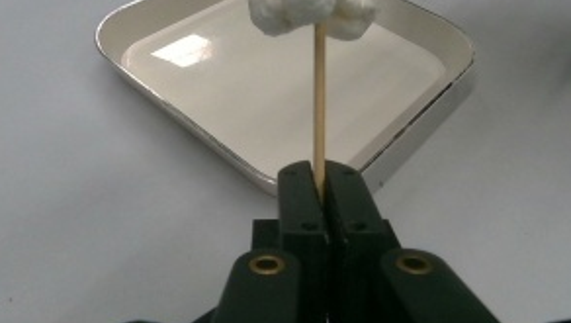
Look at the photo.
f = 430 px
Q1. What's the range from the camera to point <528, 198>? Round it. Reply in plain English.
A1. It's about 7 inches away.

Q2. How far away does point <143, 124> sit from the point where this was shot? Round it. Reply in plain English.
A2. Somewhere near 8 inches.

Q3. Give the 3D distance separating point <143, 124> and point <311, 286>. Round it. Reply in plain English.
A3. Estimated: 5 inches.

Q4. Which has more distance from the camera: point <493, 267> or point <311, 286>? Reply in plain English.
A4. Point <493, 267>.

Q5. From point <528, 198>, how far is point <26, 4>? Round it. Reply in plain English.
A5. Roughly 11 inches.

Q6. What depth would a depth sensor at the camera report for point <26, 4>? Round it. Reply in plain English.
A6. Maybe 10 inches.

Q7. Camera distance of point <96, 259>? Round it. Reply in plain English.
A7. Depth: 6 inches.

